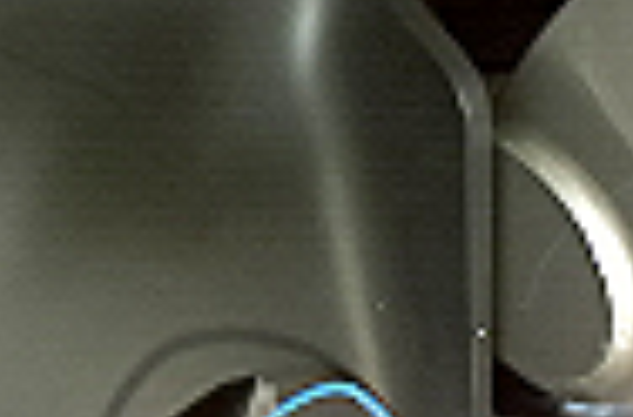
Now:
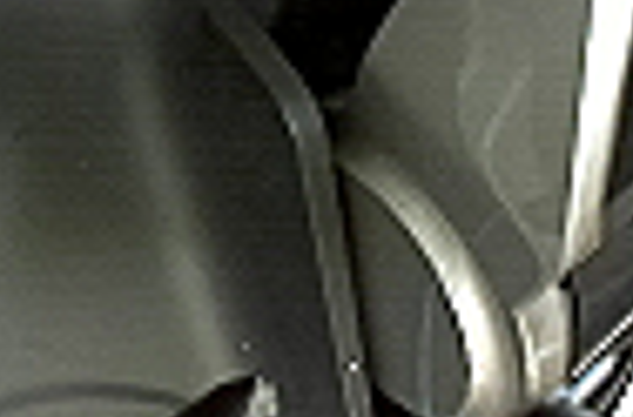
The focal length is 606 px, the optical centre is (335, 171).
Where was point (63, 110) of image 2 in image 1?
[254, 83]
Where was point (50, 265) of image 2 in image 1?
[231, 222]
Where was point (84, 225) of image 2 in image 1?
[260, 187]
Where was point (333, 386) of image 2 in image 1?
[460, 347]
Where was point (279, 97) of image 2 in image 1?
[454, 77]
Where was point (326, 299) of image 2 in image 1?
[470, 265]
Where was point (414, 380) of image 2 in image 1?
[543, 342]
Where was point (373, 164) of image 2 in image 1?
[531, 142]
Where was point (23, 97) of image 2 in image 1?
[224, 70]
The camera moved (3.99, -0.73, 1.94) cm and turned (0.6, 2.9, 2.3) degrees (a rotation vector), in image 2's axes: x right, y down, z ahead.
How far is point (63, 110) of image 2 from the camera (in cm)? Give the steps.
In image 1: (254, 83)
Lens distortion: small
Without the rotation = (254, 83) rotated by (-0.6, -2.9, -2.3) degrees = (219, 93)
Parallax in x = 219 − 63 = 156 px
Pixels from centre = 219 − 335 = -116 px
Depth = (focal length × move right − pixels from centre × move ahead) / parallax = (606 × 3.99 − (-116) × 1.94) / 156 = (2417.94 − (-225.04)) / 156 = 2642.98 / 156 = 16.9 cm
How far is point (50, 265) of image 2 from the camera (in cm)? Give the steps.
In image 1: (231, 222)
Lens distortion: small
Without the rotation = (231, 222) rotated by (-0.6, -2.9, -2.3) degrees = (201, 234)
Parallax in x = 201 − 50 = 151 px
Pixels from centre = 201 − 335 = -134 px
Depth = (focal length × move right − pixels from centre × move ahead) / parallax = (606 × 3.99 − (-134) × 1.94) / 151 = (2417.94 − (-259.96)) / 151 = 2677.9 / 151 = 17.7 cm
